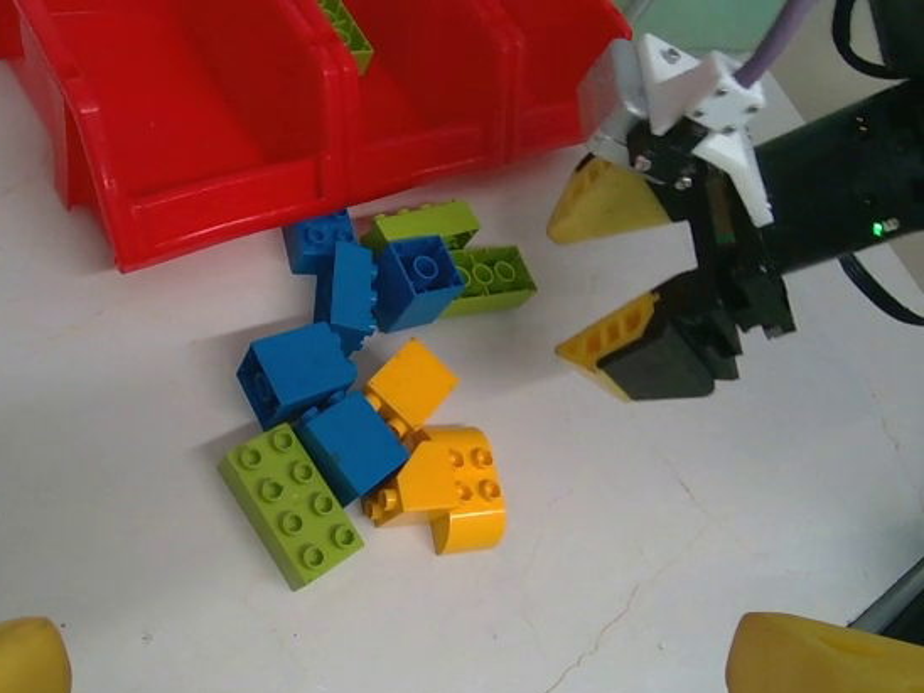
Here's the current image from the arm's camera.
Projected onto the approach axis, the distance from the fingertips to the green brick located at x=300, y=521 comes to 154 millimetres.
In the wrist camera view, aligning the jaws with the green lego located at x=449, y=220 takes a move of 31 millimetres to the right and 6 millimetres up.
The blue brick located at x=292, y=370 lies roughly 203 millimetres from the fingertips.
My fingers reach the red tray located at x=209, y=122 once I move 99 millimetres to the left, 55 millimetres up and 317 millimetres forward.
Centering the tool tip on the green brick located at x=300, y=521 calls for a sideways translation of 37 millimetres to the left.
Projected onto the approach axis, the distance from the fingertips to the green lego located at x=449, y=220 comes to 299 millimetres.
